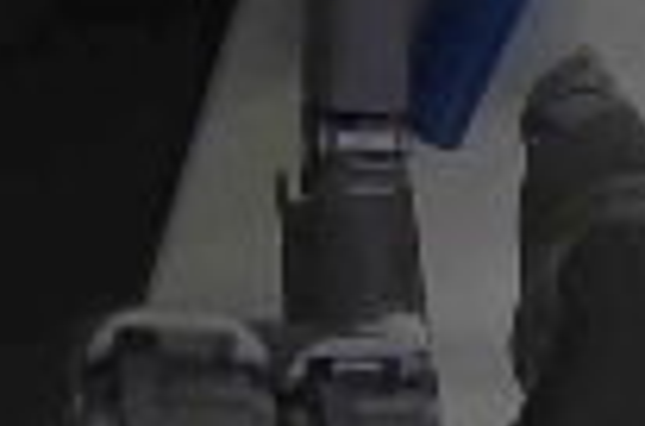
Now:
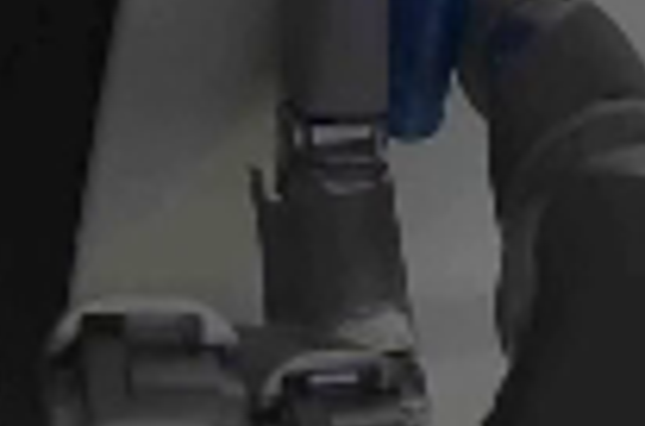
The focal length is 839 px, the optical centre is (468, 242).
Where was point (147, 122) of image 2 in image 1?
[239, 133]
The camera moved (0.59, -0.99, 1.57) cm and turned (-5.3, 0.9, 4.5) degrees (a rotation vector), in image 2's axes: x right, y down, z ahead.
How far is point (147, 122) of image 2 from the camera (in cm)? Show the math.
In image 1: (239, 133)
Lens distortion: too large to triangulate
Depth by eye ≈ 12.2 cm
